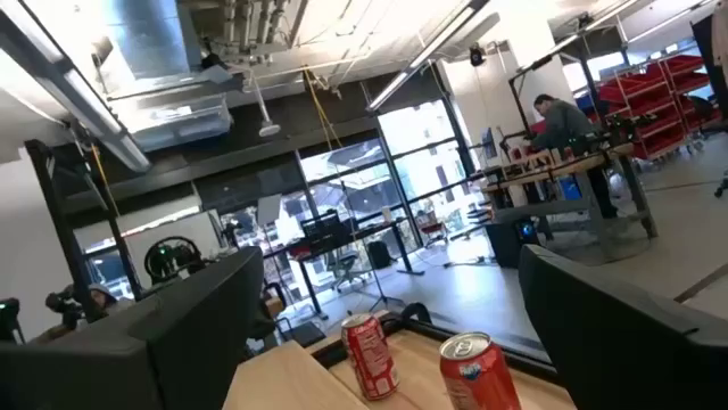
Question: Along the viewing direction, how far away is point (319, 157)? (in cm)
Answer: About 489.5cm.

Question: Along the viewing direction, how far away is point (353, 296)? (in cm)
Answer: About 420.5cm.

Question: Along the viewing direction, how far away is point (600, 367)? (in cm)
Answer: About 7.6cm.

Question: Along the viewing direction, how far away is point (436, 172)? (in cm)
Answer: About 509.5cm.

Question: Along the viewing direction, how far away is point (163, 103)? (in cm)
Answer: About 357.0cm.

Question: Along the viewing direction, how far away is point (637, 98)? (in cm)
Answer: About 423.9cm.

